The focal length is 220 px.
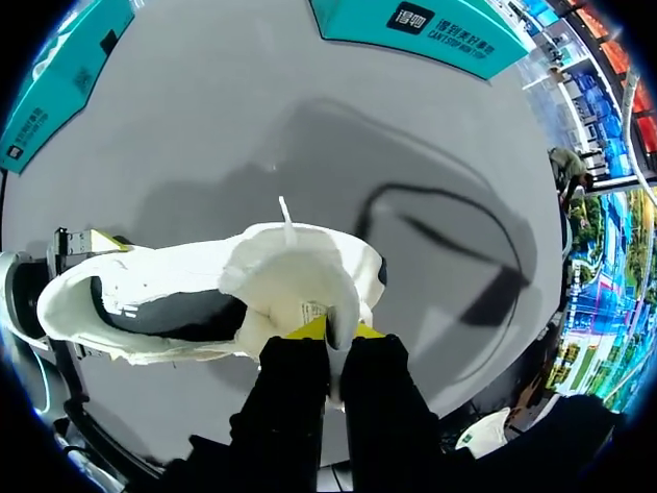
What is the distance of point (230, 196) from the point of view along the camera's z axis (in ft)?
0.616

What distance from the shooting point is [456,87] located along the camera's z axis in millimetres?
251

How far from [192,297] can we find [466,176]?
13.98 inches

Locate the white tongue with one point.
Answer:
(299,272)

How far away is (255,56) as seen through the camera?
0.610ft

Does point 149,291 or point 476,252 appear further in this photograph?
point 476,252

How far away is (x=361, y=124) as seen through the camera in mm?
215

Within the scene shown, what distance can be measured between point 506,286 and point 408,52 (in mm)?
411

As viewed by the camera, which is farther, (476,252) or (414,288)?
(476,252)

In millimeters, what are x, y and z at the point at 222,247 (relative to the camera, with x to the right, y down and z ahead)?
(-94, 2, 179)

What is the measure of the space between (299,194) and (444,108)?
248 mm

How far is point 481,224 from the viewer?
25.4 cm

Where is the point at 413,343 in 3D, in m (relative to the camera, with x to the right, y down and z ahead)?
(0.100, 0.116, 0.231)

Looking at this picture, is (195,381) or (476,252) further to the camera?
(476,252)

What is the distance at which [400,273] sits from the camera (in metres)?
0.225

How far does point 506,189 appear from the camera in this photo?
10.71 inches

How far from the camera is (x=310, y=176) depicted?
0.669ft

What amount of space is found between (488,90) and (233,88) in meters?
0.467
